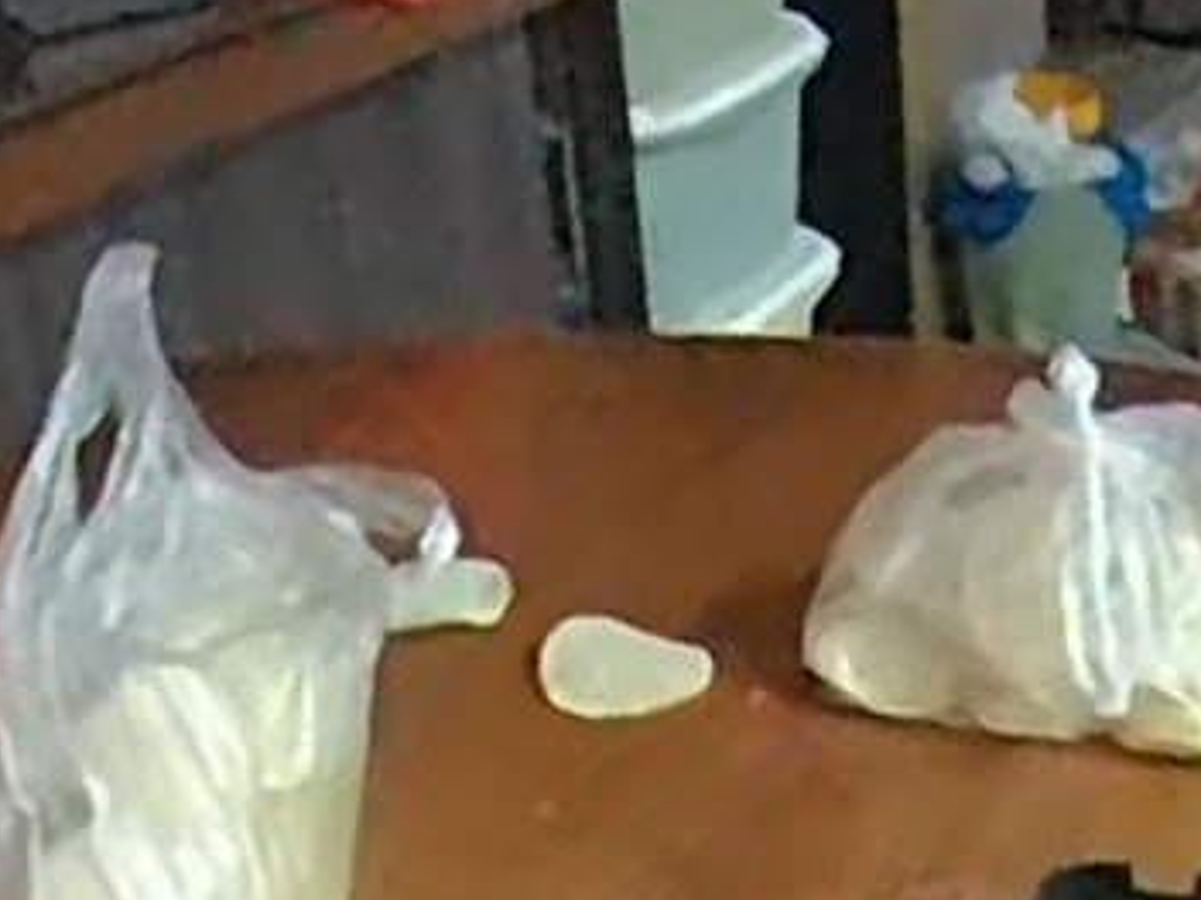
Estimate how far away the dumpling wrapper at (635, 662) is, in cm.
75.1
